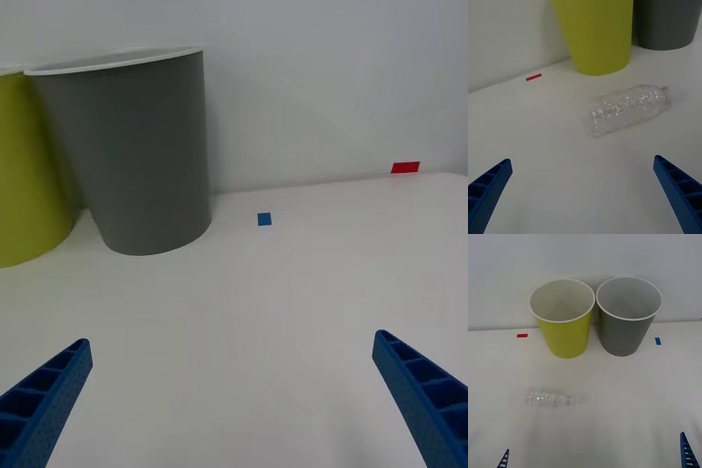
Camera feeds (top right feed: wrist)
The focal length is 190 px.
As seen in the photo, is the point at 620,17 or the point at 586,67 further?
the point at 586,67

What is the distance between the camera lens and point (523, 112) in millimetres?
428

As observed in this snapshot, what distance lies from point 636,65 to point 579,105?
197mm

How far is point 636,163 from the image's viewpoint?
28.0cm

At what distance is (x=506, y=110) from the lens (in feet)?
1.470

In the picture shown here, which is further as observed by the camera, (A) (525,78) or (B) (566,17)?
(A) (525,78)

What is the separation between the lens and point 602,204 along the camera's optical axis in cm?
24.7

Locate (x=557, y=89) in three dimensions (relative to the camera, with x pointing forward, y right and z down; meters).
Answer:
(0.476, -0.069, -0.070)

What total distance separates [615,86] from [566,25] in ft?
0.575

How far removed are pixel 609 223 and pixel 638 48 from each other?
1.578 ft

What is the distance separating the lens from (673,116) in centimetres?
33.1

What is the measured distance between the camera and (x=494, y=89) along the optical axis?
54.4cm

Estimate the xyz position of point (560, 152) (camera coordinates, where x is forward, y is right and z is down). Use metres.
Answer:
(0.323, -0.040, 0.058)

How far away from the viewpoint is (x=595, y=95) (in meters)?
0.423

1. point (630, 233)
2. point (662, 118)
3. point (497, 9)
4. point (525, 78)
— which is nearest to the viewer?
point (630, 233)

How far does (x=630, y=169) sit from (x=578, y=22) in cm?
30.9

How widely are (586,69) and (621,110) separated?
0.700 ft

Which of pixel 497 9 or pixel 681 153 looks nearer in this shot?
pixel 681 153

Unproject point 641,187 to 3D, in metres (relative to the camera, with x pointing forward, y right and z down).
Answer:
(0.253, 0.074, 0.092)

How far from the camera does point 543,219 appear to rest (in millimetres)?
247

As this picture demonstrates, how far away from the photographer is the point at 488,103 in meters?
0.490

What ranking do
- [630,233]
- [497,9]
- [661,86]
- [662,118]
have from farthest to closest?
[497,9] > [661,86] > [662,118] > [630,233]

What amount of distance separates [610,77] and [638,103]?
0.554 ft
